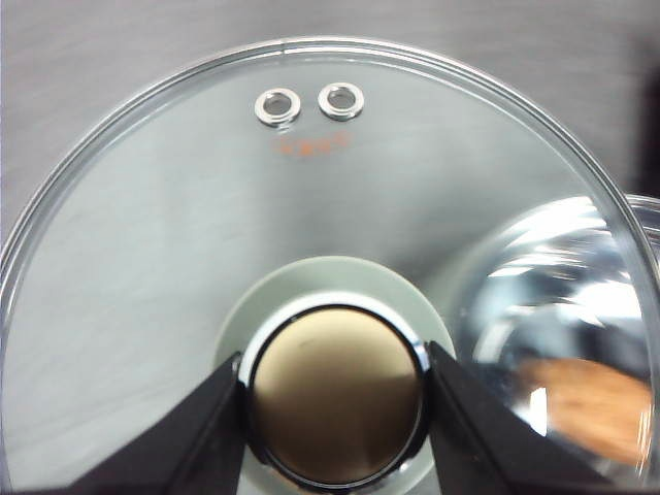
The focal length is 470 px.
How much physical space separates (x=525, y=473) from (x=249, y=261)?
364 mm

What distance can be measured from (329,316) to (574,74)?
47.1cm

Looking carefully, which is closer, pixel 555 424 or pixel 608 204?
pixel 608 204

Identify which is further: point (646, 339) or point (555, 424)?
point (555, 424)

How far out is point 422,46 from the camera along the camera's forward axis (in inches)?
18.73

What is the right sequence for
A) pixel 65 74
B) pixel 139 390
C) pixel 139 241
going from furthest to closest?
pixel 65 74 > pixel 139 241 > pixel 139 390

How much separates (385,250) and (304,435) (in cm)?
31.7

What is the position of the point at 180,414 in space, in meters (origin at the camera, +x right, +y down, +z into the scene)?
(-0.031, 0.032, 0.090)

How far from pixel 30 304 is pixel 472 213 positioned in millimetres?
392

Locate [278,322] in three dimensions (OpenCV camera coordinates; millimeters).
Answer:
(-15, 18, 111)

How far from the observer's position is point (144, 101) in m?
0.17

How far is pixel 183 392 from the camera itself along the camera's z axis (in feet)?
1.29

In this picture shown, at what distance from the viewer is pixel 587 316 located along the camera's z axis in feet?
1.11

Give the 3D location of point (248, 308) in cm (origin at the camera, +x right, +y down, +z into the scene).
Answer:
(-2.7, 1.7, 13.0)

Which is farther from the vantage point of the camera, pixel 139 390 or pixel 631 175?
pixel 631 175

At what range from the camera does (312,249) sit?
415 mm

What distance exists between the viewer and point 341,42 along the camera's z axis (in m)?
0.18

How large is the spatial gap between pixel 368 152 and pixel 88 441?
1.097ft

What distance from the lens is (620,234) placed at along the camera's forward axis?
17.3cm

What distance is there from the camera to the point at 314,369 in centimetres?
10.7

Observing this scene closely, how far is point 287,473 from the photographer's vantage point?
10.3cm

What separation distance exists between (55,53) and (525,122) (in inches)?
18.80

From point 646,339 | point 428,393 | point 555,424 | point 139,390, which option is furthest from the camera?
point 139,390
